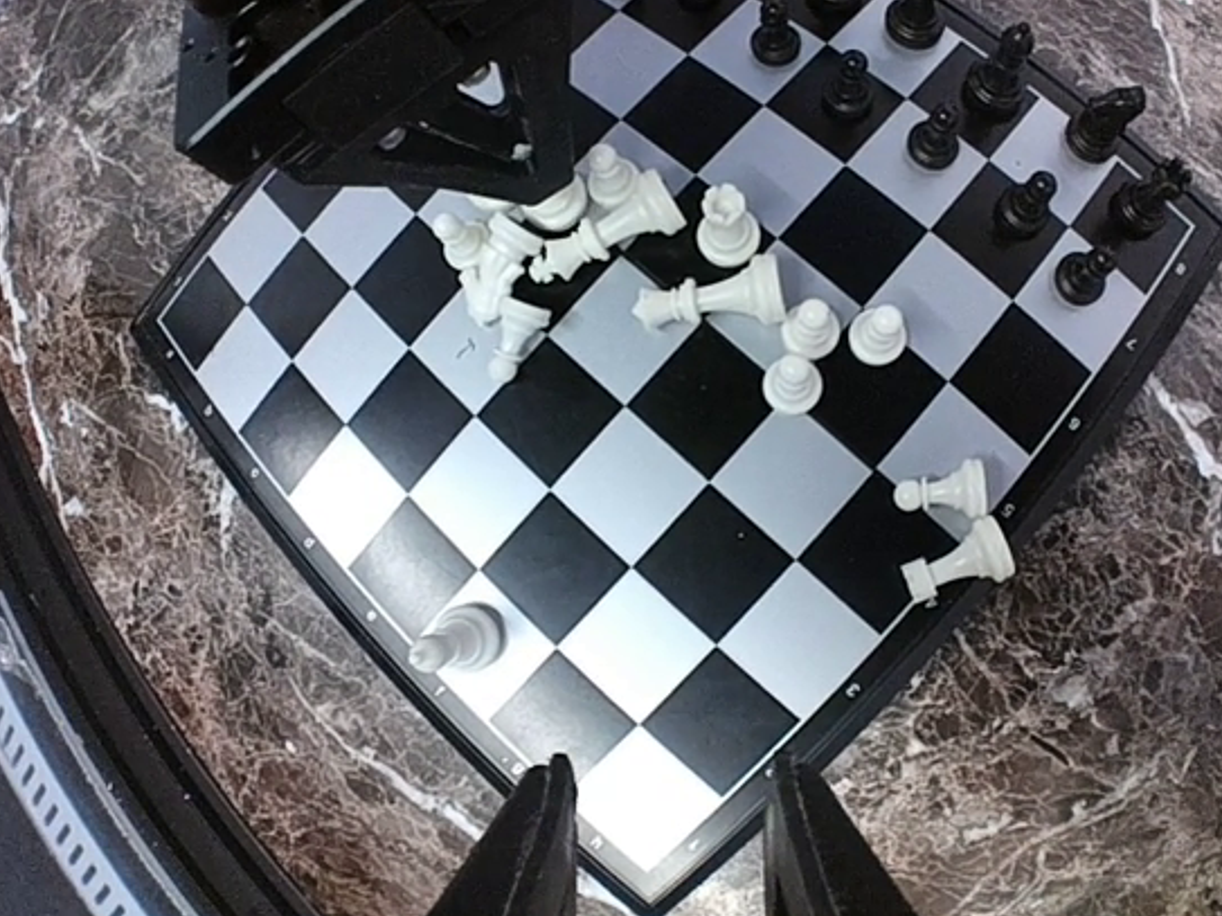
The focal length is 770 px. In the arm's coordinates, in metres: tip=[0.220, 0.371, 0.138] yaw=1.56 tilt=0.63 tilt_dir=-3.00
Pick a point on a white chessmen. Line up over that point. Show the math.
White chessmen: at (725, 235)
Spot straight below the gripper: (717, 667)
Offset right in the image ~ 0.004 m
Offset up in the image ~ 0.116 m
Image right, in the arm's axes = (cos(yaw), sin(yaw)) = (cos(1.56), sin(1.56)) = (0.011, 1.000)
Image up, in the arm's axes = (-sin(yaw), cos(yaw)) = (-1.000, 0.011)
Move = offset right * image right + offset up * image up = 0.004 * (0.011, 1.000) + 0.116 * (-1.000, 0.011) = (-0.116, 0.005) m
New position = tip + move = (0.220, 0.371) + (-0.116, 0.005) = (0.104, 0.376) m
Distance to move = sqrt((-0.116)**2 + 0.005**2) = 0.116 m
Lined up already (within 0.02 m)? 0.116 >= 0.02, so no
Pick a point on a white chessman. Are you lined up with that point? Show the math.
White chessman: at (750, 293)
Spot straight below the gripper: (717, 667)
Offset right in the image ~ 0.010 m
Offset up in the image ~ 0.098 m
Image right, in the arm's axes = (cos(yaw), sin(yaw)) = (cos(1.56), sin(1.56)) = (0.011, 1.000)
Image up, in the arm's axes = (-sin(yaw), cos(yaw)) = (-1.000, 0.011)
Move = offset right * image right + offset up * image up = 0.010 * (0.011, 1.000) + 0.098 * (-1.000, 0.011) = (-0.098, 0.011) m
New position = tip + move = (0.220, 0.371) + (-0.098, 0.011) = (0.122, 0.382) m
Distance to move = sqrt((-0.098)**2 + 0.011**2) = 0.099 m
Lined up (within 0.02 m)? 0.099 >= 0.02, so no
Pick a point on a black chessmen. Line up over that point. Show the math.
Black chessmen: at (917, 21)
Spot straight below the gripper: (717, 667)
Offset right in the image ~ 0.066 m
Offset up in the image ~ 0.189 m
Image right, in the arm's axes = (cos(yaw), sin(yaw)) = (cos(1.56), sin(1.56)) = (0.011, 1.000)
Image up, in the arm's axes = (-sin(yaw), cos(yaw)) = (-1.000, 0.011)
Move = offset right * image right + offset up * image up = 0.066 * (0.011, 1.000) + 0.189 * (-1.000, 0.011) = (-0.188, 0.068) m
New position = tip + move = (0.220, 0.371) + (-0.188, 0.068) = (0.032, 0.439) m
Distance to move = sqrt((-0.188)**2 + 0.068**2) = 0.200 m
Lined up already (within 0.02 m)? 0.200 >= 0.02, so no
